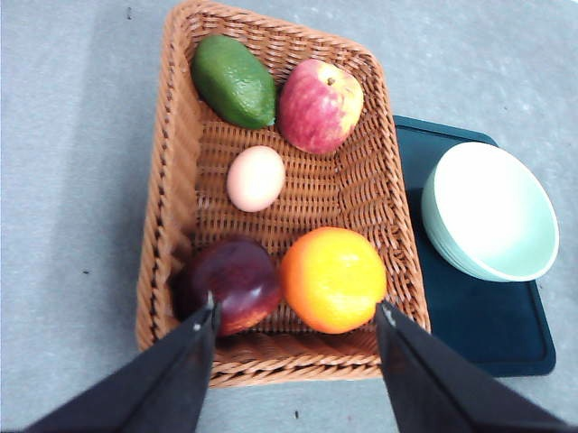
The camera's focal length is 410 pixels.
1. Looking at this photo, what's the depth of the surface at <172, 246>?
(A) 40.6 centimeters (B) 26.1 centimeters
(B) 26.1 centimeters
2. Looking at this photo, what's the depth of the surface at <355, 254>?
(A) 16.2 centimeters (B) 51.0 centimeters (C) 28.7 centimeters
(C) 28.7 centimeters
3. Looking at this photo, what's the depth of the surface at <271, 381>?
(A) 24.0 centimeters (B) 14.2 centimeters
(A) 24.0 centimeters
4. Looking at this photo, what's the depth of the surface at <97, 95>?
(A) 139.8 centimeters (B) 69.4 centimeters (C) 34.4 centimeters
(C) 34.4 centimeters
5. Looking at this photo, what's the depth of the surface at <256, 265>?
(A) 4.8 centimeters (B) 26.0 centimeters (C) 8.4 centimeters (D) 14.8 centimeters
(B) 26.0 centimeters
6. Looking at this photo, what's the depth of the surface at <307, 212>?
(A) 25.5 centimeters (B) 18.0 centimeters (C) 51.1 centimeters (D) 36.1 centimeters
(D) 36.1 centimeters
